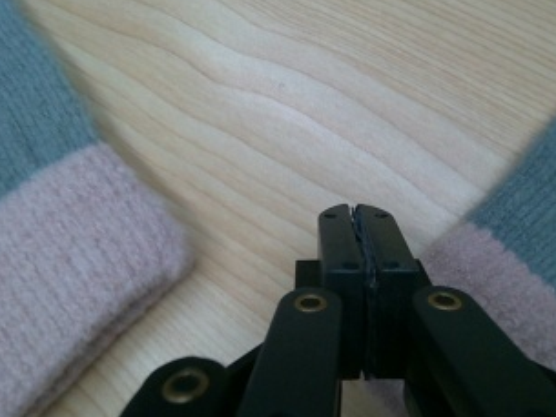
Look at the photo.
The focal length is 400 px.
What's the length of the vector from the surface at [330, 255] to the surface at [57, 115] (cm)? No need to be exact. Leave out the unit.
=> 11
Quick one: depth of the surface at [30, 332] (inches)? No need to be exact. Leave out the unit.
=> 4
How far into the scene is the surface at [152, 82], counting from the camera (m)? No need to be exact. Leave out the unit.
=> 0.15
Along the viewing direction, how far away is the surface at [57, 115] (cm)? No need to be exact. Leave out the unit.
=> 14
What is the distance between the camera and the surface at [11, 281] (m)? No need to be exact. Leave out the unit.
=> 0.12
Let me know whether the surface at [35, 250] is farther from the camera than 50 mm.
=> yep
